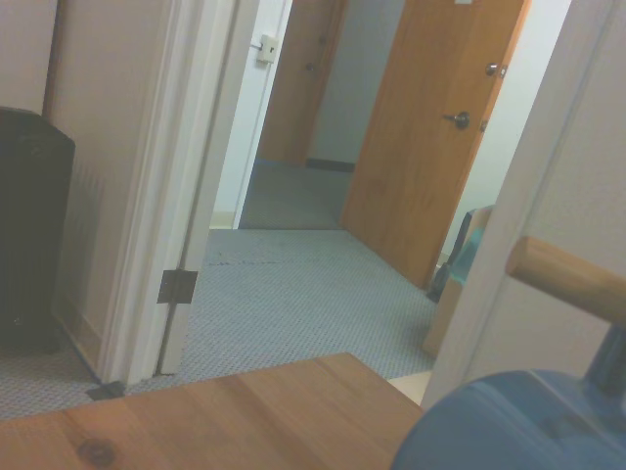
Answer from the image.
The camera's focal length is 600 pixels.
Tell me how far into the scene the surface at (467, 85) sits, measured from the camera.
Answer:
317 centimeters
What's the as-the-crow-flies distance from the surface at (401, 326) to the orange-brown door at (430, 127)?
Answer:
126 centimeters
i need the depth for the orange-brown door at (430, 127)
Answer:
340 centimeters
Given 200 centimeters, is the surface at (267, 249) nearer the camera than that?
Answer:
No
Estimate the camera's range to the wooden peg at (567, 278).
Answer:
13 centimeters
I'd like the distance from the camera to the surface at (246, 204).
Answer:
396 centimeters
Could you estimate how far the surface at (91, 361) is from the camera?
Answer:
179 centimeters
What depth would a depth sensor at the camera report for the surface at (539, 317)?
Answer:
75 centimeters
